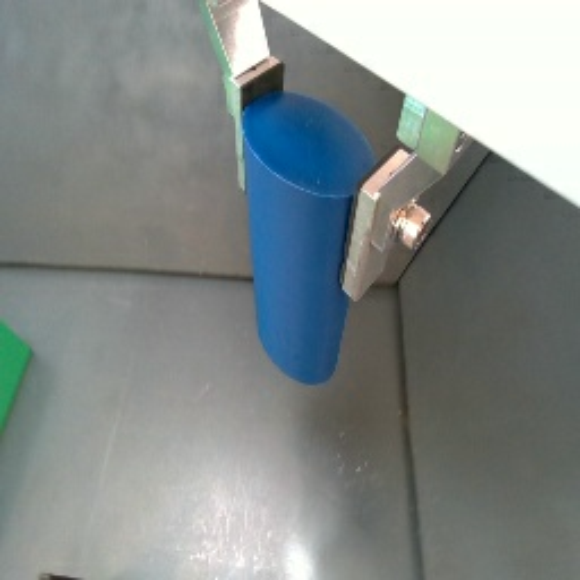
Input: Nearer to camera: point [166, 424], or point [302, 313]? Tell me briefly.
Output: Going with point [302, 313].
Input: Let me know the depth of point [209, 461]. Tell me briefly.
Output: It's about 28.9 centimeters away.
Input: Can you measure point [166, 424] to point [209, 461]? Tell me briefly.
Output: Just about 4.7 centimeters.
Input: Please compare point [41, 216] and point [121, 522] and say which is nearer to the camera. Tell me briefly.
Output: Pretty sure it's point [121, 522].
